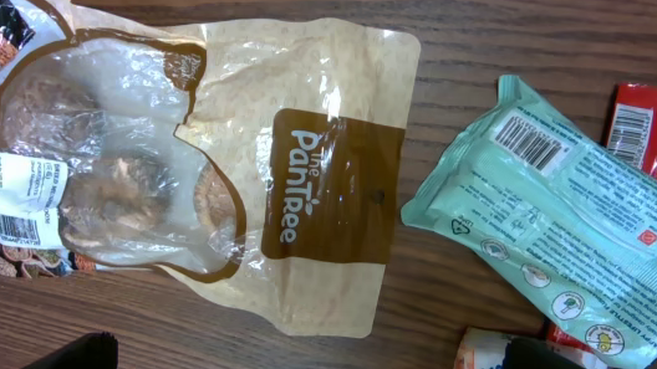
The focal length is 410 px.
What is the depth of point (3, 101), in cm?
19.2
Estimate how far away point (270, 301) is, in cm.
20.2
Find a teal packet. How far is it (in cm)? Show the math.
Pixel: (563, 223)
Edges: (531, 301), (629, 165)
Span in pixels = sqrt((629 - 531)^2 + (301 - 165)^2) = 168 px
Physical span ≈ 6.7 cm
Depth = focal length * physical span / span in pixels = 410 * 6.7 / 168 = 16.4 cm
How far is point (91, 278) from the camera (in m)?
0.23
